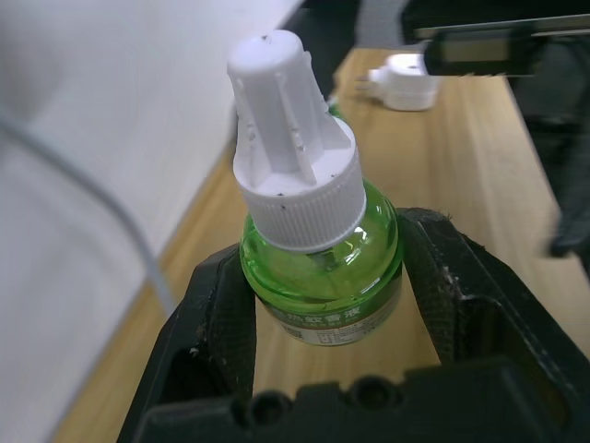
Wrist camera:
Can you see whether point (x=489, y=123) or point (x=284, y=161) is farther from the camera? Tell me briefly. Point (x=489, y=123) is the farther one.
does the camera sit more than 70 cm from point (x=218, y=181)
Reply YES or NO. NO.
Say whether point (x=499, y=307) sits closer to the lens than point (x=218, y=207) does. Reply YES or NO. YES.
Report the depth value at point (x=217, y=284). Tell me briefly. 7.7 cm or so.
